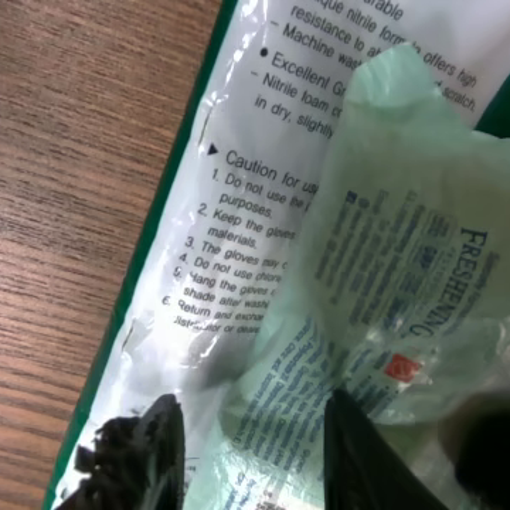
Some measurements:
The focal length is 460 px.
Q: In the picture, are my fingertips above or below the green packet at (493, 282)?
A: In the picture, the fingertips are below the green packet at (493, 282).
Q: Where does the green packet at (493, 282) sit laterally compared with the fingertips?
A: It's 4 cm right.
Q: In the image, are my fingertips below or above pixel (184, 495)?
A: In the image, the fingertips are above pixel (184, 495).
